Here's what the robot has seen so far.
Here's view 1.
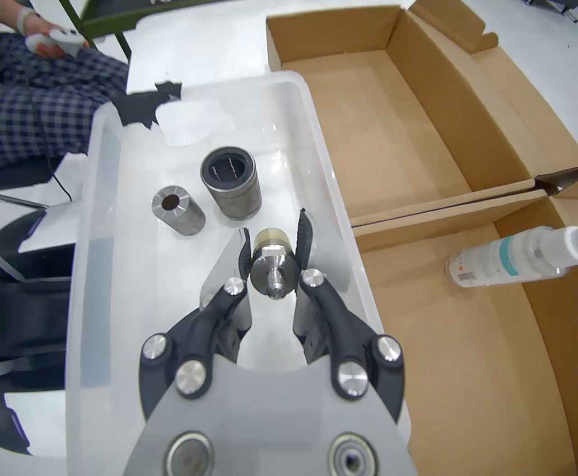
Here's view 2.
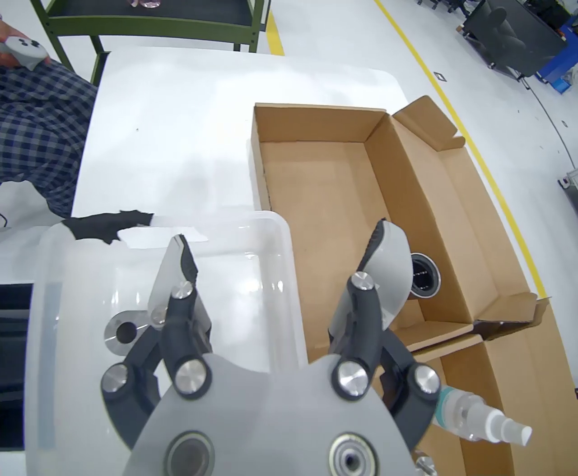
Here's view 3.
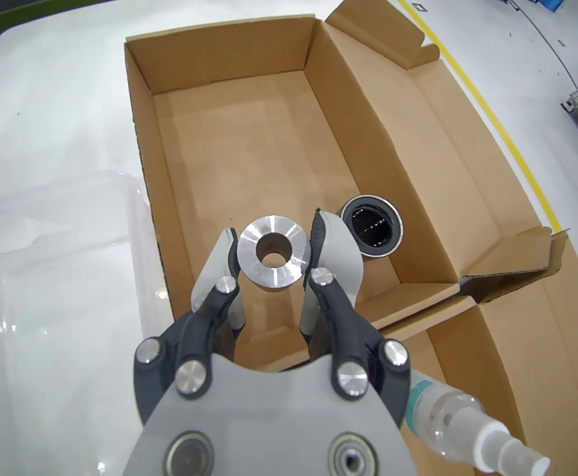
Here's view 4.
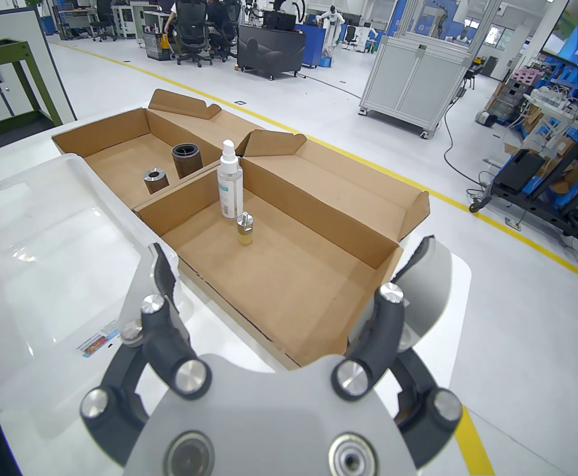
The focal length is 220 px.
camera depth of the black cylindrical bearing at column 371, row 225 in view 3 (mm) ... 176
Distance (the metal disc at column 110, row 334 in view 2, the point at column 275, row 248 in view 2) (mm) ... 164
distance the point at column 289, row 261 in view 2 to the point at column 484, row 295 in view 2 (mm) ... 306
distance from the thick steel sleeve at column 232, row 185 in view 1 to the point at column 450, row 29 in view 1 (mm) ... 473
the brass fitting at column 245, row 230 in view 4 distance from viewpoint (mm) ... 341
